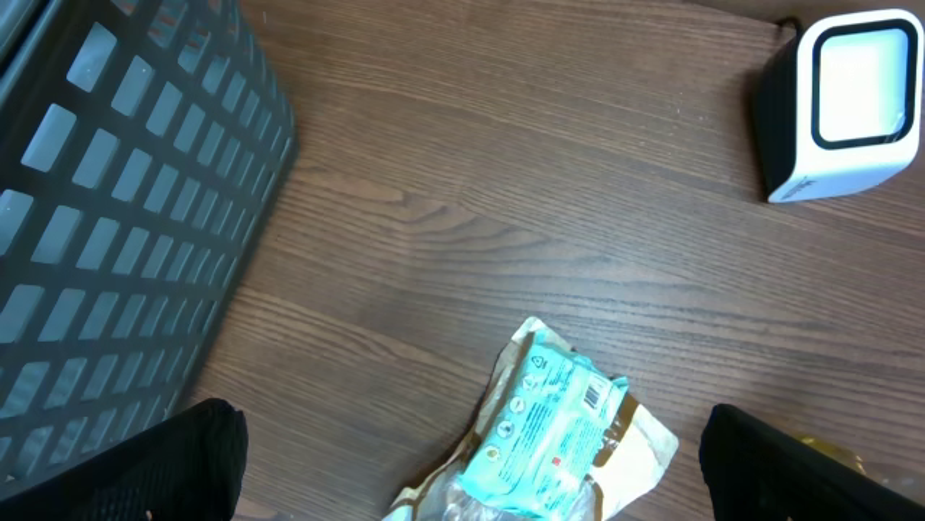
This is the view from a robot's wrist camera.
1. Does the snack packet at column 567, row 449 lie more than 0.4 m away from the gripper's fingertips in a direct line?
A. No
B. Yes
A.
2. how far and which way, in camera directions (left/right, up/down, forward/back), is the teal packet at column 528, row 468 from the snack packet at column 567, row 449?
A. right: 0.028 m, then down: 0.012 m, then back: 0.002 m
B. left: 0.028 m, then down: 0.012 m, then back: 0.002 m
B.
